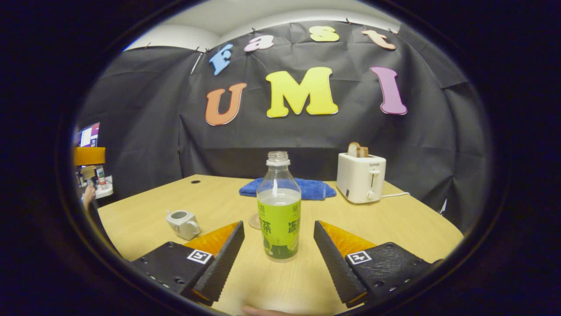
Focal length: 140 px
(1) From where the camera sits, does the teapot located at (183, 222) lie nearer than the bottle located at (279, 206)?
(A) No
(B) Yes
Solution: A
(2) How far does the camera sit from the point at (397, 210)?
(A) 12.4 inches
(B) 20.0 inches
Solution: A
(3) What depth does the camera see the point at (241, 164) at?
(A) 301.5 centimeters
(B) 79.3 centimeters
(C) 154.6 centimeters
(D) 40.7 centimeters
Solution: B
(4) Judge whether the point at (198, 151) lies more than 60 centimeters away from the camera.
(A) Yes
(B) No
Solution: A
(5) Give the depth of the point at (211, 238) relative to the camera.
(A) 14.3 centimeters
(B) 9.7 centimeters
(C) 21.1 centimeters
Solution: B
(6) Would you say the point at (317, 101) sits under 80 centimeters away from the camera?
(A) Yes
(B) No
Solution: A
